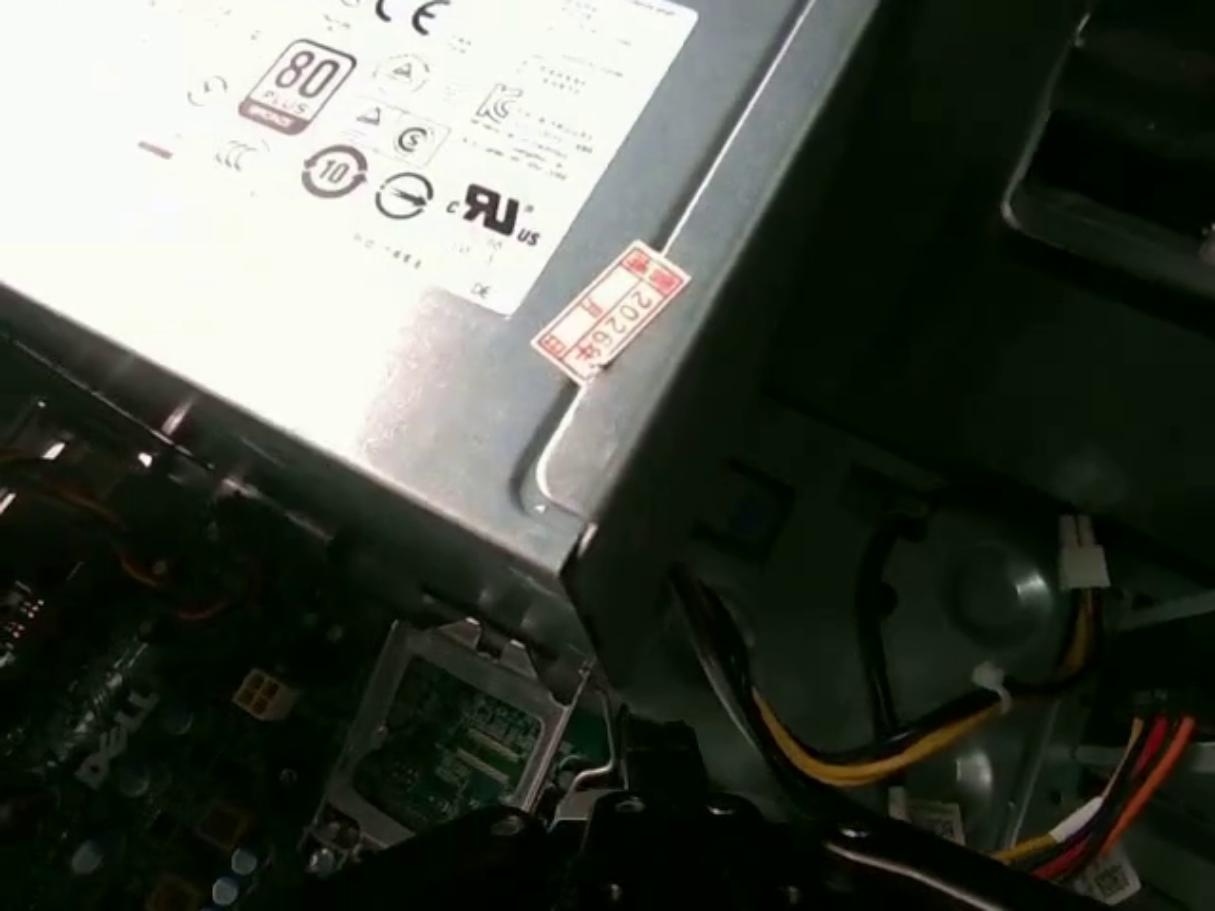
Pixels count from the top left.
Q: In this picture, how far from the camera is the grey power-supply box?
A: 7.4 centimeters.
Q: What is the longest measurement of the white paper tag at (x=635, y=289)?
A: 1.5 centimeters.
Q: What is the Euclidean distance between the white paper tag at (x=635, y=289) and the grey power-supply box at (x=306, y=226)?
A: 3.4 centimeters.
Q: Camera-to-white paper tag at (x=635, y=289) range?
A: 7.0 centimeters.
